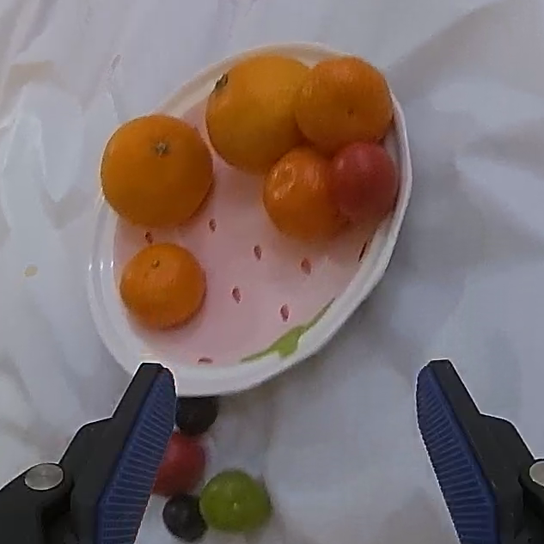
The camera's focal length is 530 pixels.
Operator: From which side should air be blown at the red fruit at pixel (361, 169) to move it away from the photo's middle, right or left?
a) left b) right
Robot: a
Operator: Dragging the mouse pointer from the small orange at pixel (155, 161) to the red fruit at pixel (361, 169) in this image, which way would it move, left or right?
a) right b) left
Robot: a
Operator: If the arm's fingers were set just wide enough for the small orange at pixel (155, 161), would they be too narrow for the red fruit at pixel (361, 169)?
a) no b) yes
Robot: a
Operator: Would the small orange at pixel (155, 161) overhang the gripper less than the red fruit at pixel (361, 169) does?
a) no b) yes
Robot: a
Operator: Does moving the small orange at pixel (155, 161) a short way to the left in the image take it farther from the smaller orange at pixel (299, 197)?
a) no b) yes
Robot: b
